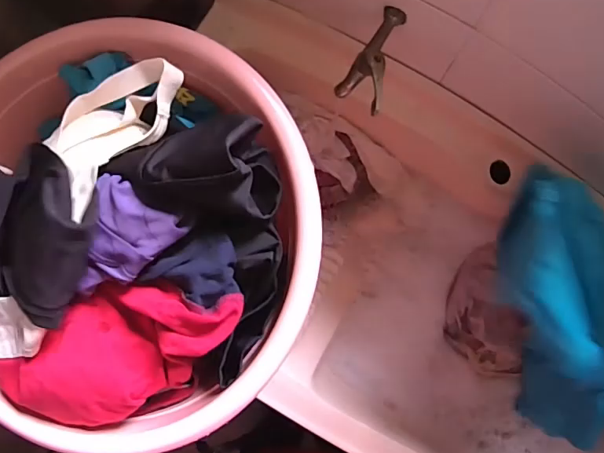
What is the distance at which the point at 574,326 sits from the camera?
421mm

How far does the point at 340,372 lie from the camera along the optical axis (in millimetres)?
703

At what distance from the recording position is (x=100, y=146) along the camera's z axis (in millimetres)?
414

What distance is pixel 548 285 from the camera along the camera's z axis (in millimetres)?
415

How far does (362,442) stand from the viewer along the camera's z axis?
0.62 m

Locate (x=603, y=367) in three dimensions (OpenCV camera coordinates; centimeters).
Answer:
(34.9, 16.0, 45.1)

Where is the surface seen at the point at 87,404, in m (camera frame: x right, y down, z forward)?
(-0.186, 0.167, 0.386)

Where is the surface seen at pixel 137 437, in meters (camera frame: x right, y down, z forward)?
(-0.145, 0.202, 0.404)

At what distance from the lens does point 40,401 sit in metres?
0.38

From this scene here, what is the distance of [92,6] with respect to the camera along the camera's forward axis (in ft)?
2.06

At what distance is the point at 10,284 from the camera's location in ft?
1.22

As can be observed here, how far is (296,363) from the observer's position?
0.63m
